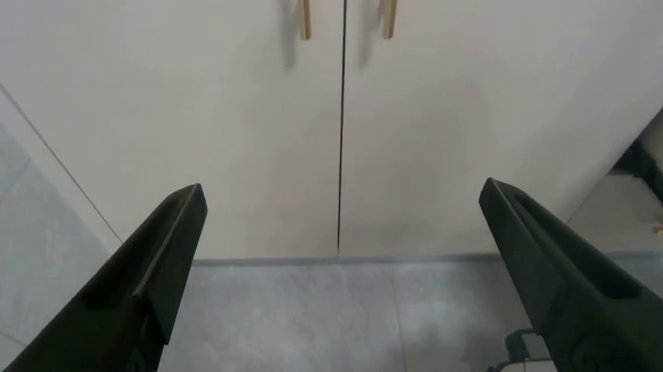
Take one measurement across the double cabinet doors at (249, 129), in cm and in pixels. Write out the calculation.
True size ≈ 76.4 cm
Edges: (36, 129), (641, 129)
Apparent size = 641 − 36 = 605 px
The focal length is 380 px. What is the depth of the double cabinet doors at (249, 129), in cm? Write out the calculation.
Depth = focal length × true size ÷ apparent size = 380 × 76.4 ÷ 605 = 48.0 cm
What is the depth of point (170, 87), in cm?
40.6
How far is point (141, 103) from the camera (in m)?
0.42
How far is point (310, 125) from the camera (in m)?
0.45
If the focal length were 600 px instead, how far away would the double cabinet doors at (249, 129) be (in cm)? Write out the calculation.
Depth = focal length × true size ÷ apparent size = 600 × 76.4 ÷ 605 = 75.8 cm
